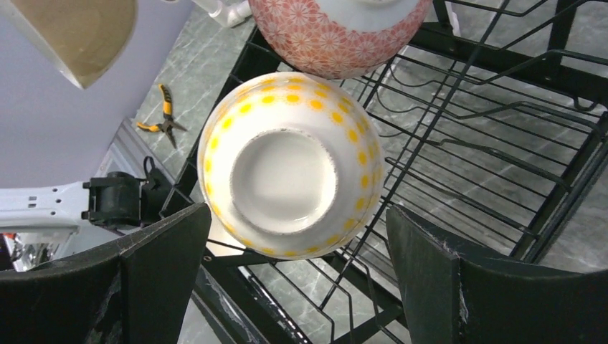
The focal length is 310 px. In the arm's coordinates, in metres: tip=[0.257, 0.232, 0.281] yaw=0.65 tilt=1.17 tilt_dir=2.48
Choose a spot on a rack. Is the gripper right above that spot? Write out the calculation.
Rack: pixel (486, 111)
Spot straight below the gripper: (303, 210)
Offset right in the image ≈ 0.084 m
Offset up in the image ≈ 0.129 m
Image right, in the arm's axes = (cos(yaw), sin(yaw)) = (cos(0.65), sin(0.65)) = (0.796, 0.605)
Image up, in the arm's axes = (-sin(yaw), cos(yaw)) = (-0.605, 0.796)
Move = offset right * image right + offset up * image up = 0.084 * (0.796, 0.605) + 0.129 * (-0.605, 0.796) = (-0.011, 0.154) m
Goal = tip + move = (0.257, 0.232) + (-0.011, 0.154) = (0.246, 0.386) m
Length of the move = sqrt((-0.011)^2 + 0.154^2) = 0.154 m
Lined up (within 0.02 m)? 0.154 >= 0.02, so no
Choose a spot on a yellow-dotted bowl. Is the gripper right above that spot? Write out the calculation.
Yellow-dotted bowl: pixel (290, 153)
Spot straight below the gripper: (303, 210)
Offset right in the image ≈ -0.003 m
Offset up in the image ≈ 0.027 m
Image right, in the arm's axes = (cos(yaw), sin(yaw)) = (cos(0.65), sin(0.65)) = (0.796, 0.605)
Image up, in the arm's axes = (-sin(yaw), cos(yaw)) = (-0.605, 0.796)
Move = offset right * image right + offset up * image up = -0.003 * (0.796, 0.605) + 0.027 * (-0.605, 0.796) = (-0.019, 0.020) m
Goal = tip + move = (0.257, 0.232) + (-0.019, 0.020) = (0.238, 0.252) m
Length of the move = sqrt((-0.019)^2 + 0.020^2) = 0.028 m
Lined up (within 0.02 m)? 0.028 >= 0.02, so no
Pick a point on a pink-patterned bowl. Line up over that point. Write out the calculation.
Pink-patterned bowl: pixel (336, 37)
Spot straight below the gripper: (303, 210)
Offset right in the image ≈ 0.020 m
Offset up in the image ≈ 0.089 m
Image right, in the arm's axes = (cos(yaw), sin(yaw)) = (cos(0.65), sin(0.65)) = (0.796, 0.605)
Image up, in the arm's axes = (-sin(yaw), cos(yaw)) = (-0.605, 0.796)
Move = offset right * image right + offset up * image up = 0.020 * (0.796, 0.605) + 0.089 * (-0.605, 0.796) = (-0.038, 0.083) m
Goal = tip + move = (0.257, 0.232) + (-0.038, 0.083) = (0.219, 0.315) m
Length of the move = sqrt((-0.038)^2 + 0.083^2) = 0.091 m
Lined up to begin with (within 0.02 m)? 0.091 >= 0.02, so no
